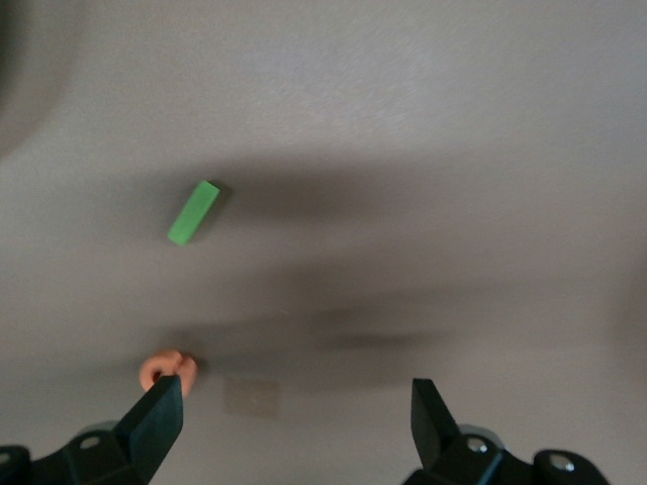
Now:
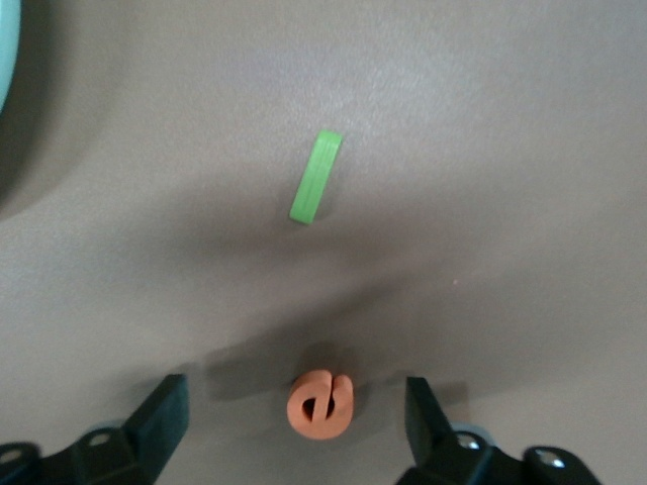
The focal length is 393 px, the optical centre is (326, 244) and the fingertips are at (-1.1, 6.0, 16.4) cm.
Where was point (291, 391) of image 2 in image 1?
[147, 363]
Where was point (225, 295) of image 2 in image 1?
[111, 279]
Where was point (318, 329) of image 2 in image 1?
[178, 321]
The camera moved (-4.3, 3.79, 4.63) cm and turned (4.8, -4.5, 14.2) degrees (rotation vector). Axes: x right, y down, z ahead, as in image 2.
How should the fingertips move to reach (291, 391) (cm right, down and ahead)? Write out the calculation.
In image 1: (147, 363)
Lens distortion: small
With the camera's turn undone = (147, 363) rotated by (-4.8, 4.5, -14.2) degrees = (216, 433)
Disparity in x = 216 - 291 = -75 px
Pixels from centre = 216 - 326 = -110 px
Depth = (focal length * move right - pixels from centre * move ahead) / disparity = (393 * (-4.3) - (-110) * 4.63) / (-75) = (-1689.9 - (-509.3)) / (-75) = -1180.6 / (-75) = 15.7 cm
Right of the camera = (x - centre x) * depth / focal length = (291 - 326) * 15.7 / 393 = -1.4 cm
Down from the camera = (y - centre y) * depth / focal length = (391 - 244) * 15.7 / 393 = 5.9 cm
From the fingertips = (right, down, depth) - fingertips = (-1.4, 5.9, 15.7) - (-1.1, 6.0, 16.4) = (-0.3, -0.1, -0.7) cm
Between the fingers? yes
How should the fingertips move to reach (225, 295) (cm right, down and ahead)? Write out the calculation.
In image 1: (111, 279)
Lens distortion: small
With the camera's turn undone = (111, 279) rotated by (-4.8, 4.5, -14.2) degrees = (165, 357)
Disparity in y = 357 - 295 = 62 px
Pixels from centre = 357 - 244 = 113 px
Depth = (focal length * move down - pixels from centre * move ahead) / disparity = (393 * 3.79 - 113 * 4.63) / 62 = (1489.47 - 523.19) / 62 = 966.28 / 62 = 15.6 cm
Right of the camera = (x - centre x) * depth / focal length = (225 - 326) * 15.6 / 393 = -4.0 cm
Down from the camera = (y - centre y) * depth / focal length = (295 - 244) * 15.6 / 393 = 2.0 cm
From the fingertips = (right, down, depth) - fingertips = (-4.0, 2.0, 15.6) - (-1.1, 6.0, 16.4) = (-2.9, -4.0, -0.8) cm
Between the fingers? no
